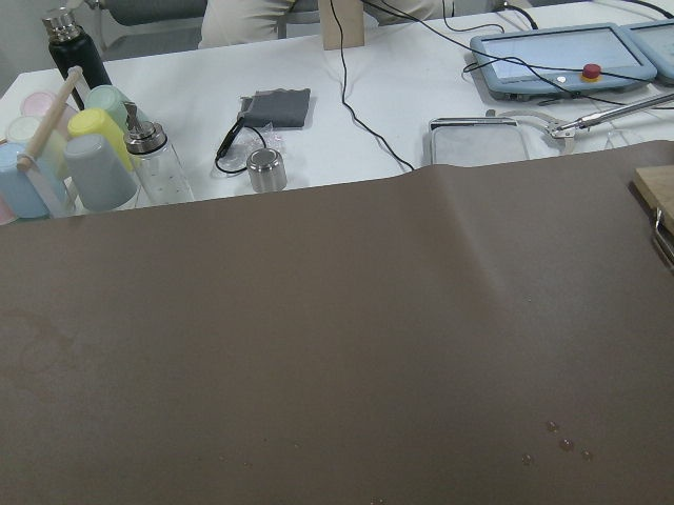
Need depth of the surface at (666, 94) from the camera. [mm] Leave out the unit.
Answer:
797
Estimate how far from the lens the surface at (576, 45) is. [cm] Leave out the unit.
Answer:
95.1
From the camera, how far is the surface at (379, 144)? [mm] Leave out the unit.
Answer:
844
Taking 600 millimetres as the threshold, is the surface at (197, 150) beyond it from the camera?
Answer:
yes
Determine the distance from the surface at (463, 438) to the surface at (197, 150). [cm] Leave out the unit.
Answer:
68.6
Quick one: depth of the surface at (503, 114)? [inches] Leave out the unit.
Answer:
33.5
